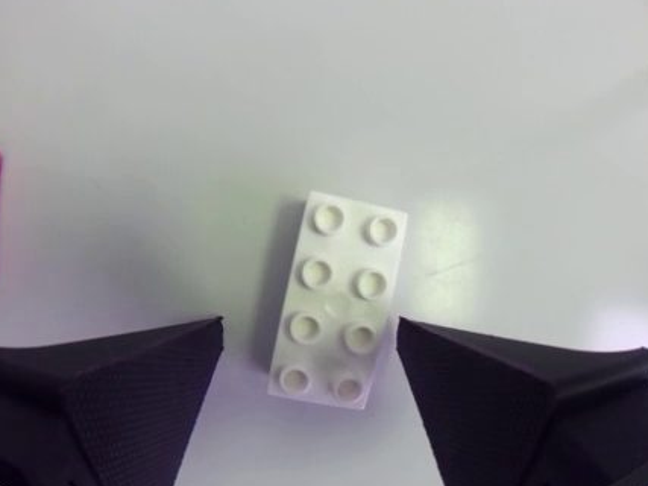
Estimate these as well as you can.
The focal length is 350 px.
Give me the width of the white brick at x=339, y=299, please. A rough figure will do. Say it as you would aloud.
thirty-three millimetres
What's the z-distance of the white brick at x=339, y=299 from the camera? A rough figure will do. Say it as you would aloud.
one hundred five millimetres
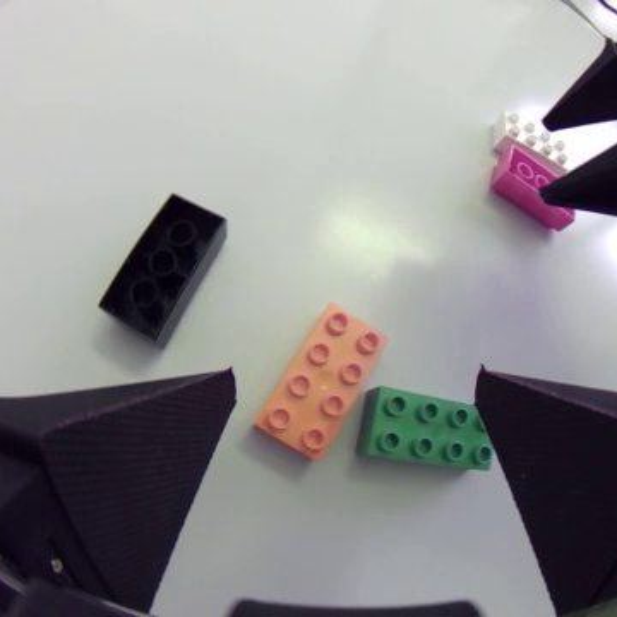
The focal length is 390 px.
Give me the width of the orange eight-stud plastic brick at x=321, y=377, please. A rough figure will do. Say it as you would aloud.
thirty-two millimetres
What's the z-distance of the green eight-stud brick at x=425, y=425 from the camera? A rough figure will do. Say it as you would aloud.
one hundred sixty-two millimetres
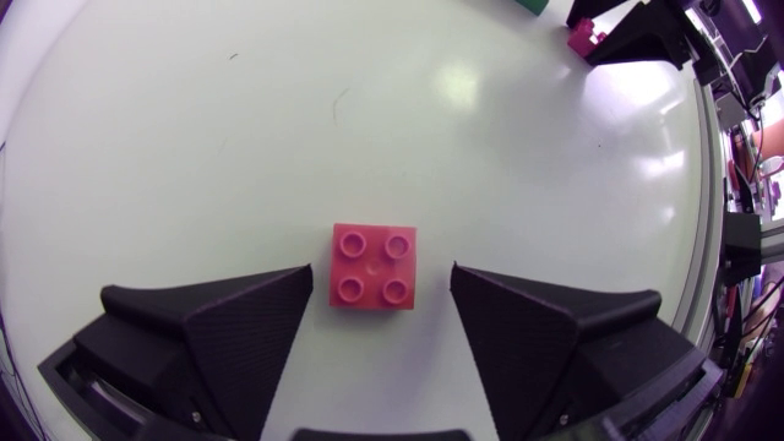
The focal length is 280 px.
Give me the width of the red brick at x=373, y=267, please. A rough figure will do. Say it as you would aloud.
thirty millimetres
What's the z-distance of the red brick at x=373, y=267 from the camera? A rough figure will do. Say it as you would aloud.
ninety-seven millimetres
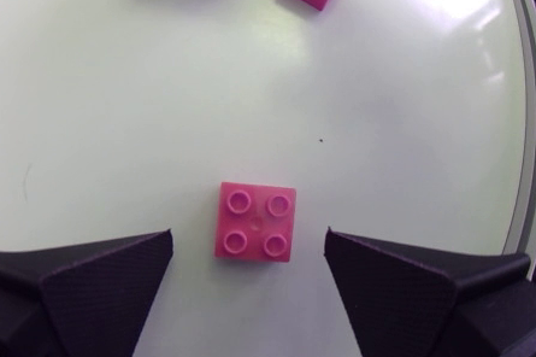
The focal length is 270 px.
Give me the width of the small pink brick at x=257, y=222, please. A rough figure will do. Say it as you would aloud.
thirty-one millimetres
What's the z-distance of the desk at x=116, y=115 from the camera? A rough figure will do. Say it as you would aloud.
one hundred twenty-nine millimetres
